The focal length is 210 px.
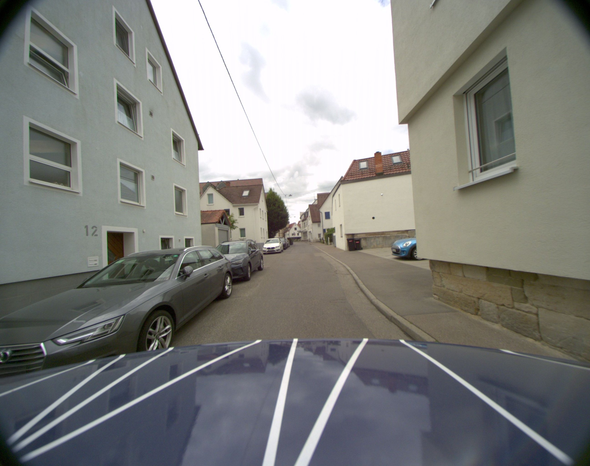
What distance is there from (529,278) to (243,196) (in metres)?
26.4

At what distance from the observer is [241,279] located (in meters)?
6.95

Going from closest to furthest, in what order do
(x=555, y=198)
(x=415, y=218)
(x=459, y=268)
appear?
(x=555, y=198), (x=459, y=268), (x=415, y=218)

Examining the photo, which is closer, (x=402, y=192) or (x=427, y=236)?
(x=427, y=236)

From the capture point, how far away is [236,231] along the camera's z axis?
25.0 m

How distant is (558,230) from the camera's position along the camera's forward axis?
2.00 m

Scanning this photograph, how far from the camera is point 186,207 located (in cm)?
1117

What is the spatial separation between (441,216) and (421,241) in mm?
751

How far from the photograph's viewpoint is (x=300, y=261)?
13.4 m

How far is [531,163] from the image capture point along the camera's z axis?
7.23 feet

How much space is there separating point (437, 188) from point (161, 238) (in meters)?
9.98

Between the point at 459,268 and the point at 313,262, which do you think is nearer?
the point at 459,268

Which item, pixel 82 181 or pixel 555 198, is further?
pixel 82 181

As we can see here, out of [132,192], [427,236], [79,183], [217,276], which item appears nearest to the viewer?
[427,236]

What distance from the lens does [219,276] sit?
16.6 feet

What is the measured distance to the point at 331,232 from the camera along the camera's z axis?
32195 millimetres

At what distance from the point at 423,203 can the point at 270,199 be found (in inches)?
1377

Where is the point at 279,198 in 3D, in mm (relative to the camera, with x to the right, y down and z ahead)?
(-3067, -6787, 38453)

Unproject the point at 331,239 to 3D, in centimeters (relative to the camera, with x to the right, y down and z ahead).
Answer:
(537, 59, 3168)

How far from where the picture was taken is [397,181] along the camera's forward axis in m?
15.8

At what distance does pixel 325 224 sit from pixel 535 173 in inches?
1394

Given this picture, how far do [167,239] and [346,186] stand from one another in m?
13.3

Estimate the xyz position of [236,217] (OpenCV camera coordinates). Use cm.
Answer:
(-720, -220, 2511)
